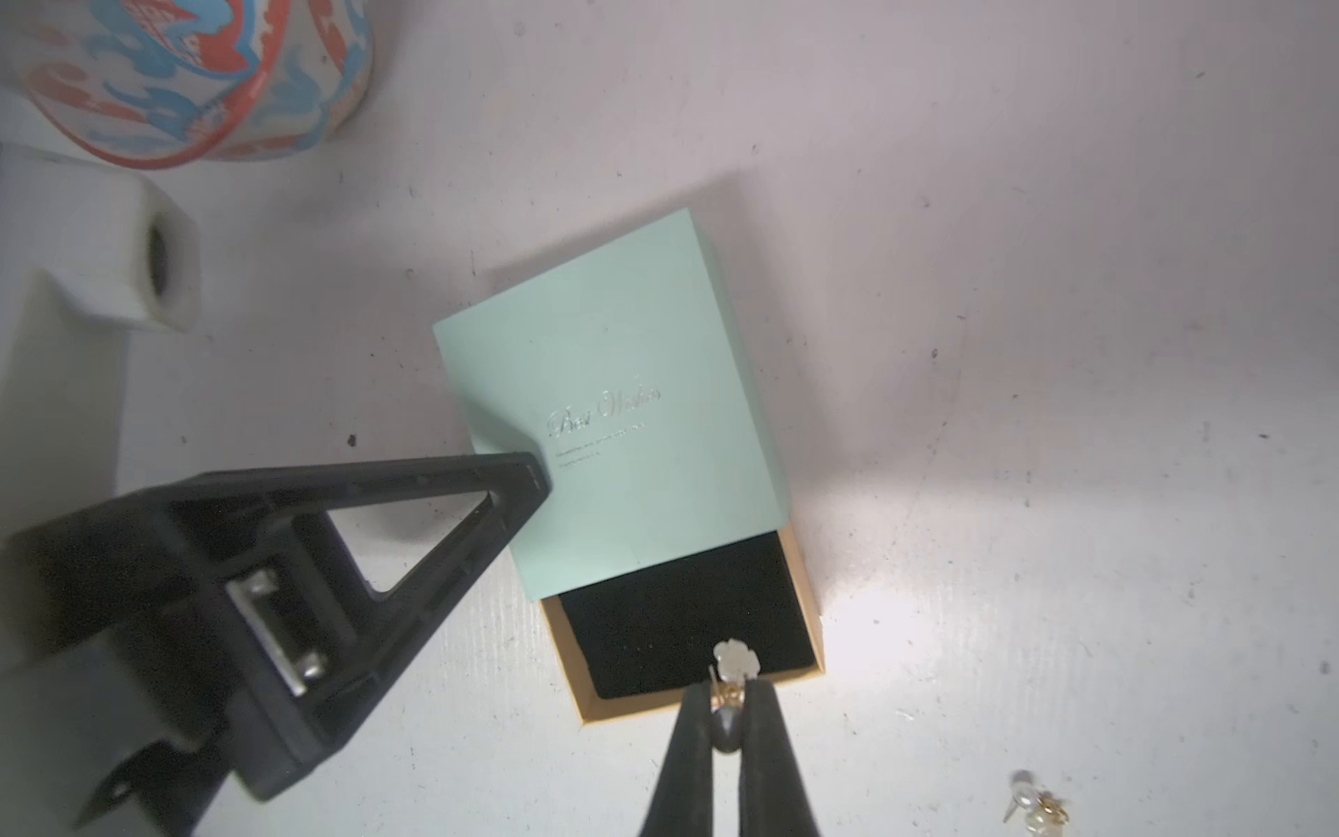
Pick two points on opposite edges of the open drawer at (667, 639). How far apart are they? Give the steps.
Real size ≈ 9.5 cm
Opposite edges: (564, 671), (812, 596)
Size in pixels = √((812 - 564)² + (671 - 596)²) = 259 px
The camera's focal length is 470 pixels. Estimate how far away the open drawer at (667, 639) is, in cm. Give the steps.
Distance from the camera = focal length × real size / size in pixels = 470 × 9.5 / 259 = 17.2 cm
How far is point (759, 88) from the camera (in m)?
0.153
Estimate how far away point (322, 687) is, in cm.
10.5
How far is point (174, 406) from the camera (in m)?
0.216
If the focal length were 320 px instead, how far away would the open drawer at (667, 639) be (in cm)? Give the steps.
Distance from the camera = focal length × real size / size in pixels = 320 × 9.5 / 259 = 11.7 cm
